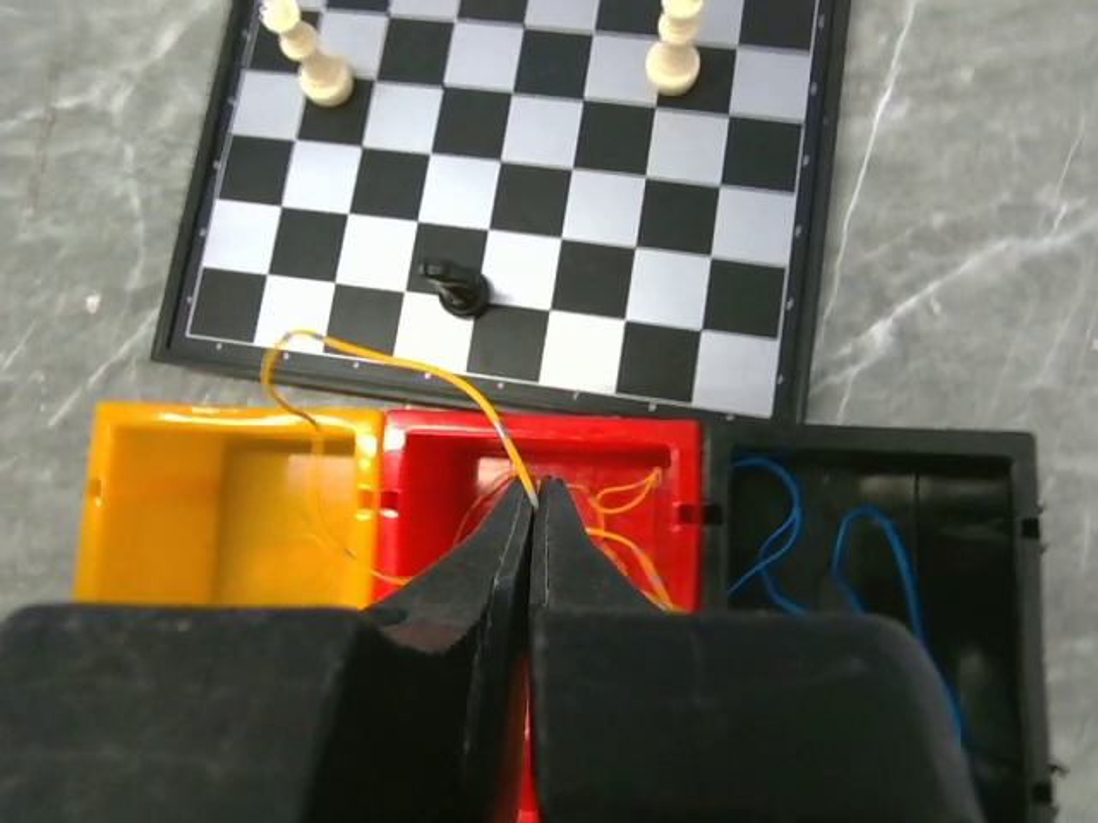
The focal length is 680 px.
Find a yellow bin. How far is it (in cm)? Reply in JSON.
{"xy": [211, 504], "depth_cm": 33.1}
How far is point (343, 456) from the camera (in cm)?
33.6
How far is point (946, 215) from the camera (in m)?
0.33
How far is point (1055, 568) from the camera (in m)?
0.31
